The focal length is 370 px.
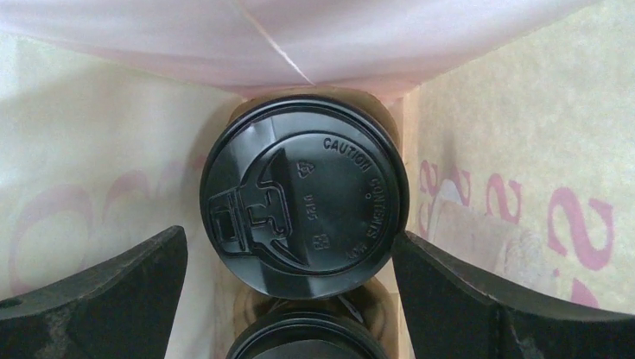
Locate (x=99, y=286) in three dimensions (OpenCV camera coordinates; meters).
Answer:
(-0.050, 0.025, 0.082)

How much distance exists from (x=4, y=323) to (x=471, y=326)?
8.8 centimetres

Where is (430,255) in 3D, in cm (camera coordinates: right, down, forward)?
(3.4, 2.3, 11.3)

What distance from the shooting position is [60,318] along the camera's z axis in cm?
6.6

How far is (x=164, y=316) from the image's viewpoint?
12.0cm

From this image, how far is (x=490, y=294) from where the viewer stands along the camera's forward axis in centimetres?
8.2

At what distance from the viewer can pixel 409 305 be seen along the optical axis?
0.418 ft

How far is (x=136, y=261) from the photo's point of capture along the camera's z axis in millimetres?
102

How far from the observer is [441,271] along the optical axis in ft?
0.334

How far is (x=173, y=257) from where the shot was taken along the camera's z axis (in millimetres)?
128

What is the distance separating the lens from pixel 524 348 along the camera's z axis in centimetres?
6.5

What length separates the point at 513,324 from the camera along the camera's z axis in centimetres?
6.9

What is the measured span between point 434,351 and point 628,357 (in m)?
0.062

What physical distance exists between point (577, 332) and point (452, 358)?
0.047 m

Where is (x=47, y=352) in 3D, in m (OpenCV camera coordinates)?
(-0.048, 0.031, 0.062)
